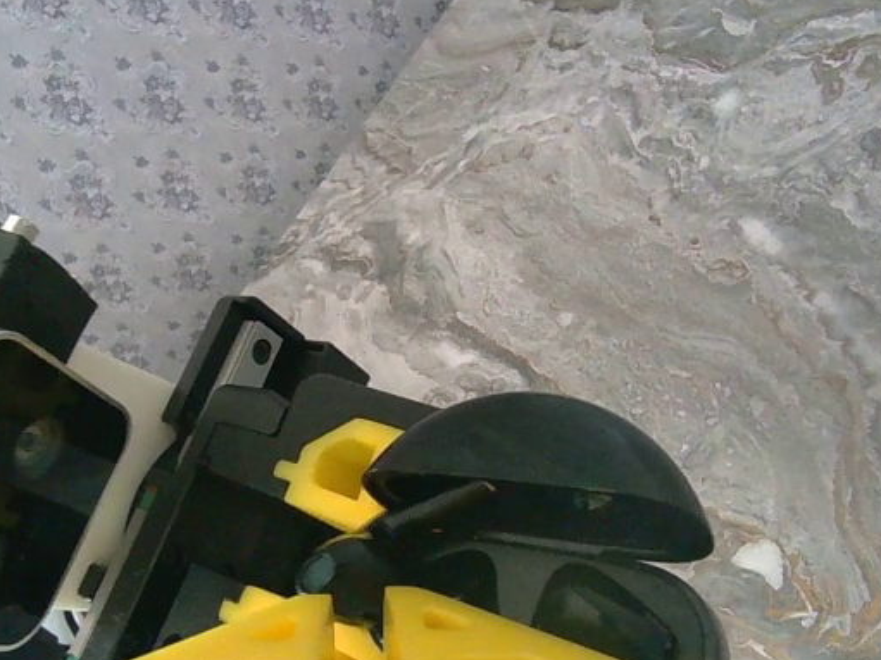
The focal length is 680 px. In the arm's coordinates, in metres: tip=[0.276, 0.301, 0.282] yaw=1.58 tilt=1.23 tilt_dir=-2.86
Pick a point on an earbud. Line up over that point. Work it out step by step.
Earbud: at (321, 566)
Going straight down, the gripper lands at: (379, 631)
Offset right in the picture ≈ -0.006 m
Offset up in the picture ≈ 0.009 m
Picture right, in the arm's axes = (cos(yaw), sin(yaw)) = (cos(1.58), sin(1.58)) = (-0.009, 1.000)
Picture up, in the arm's axes = (-sin(yaw), cos(yaw)) = (-1.000, -0.009)
Move = offset right × picture right + offset up × picture up = -0.006 × (-0.009, 1.000) + 0.009 × (-1.000, -0.009) = (-0.009, -0.006) m
Target = tip + move = (0.276, 0.301) + (-0.009, -0.006) = (0.267, 0.295) m
Length of the move = √((-0.009)² + (-0.006)²) = 0.011 m
Lined up before the move (within 0.02 m)? 0.011 < 0.02, so yes
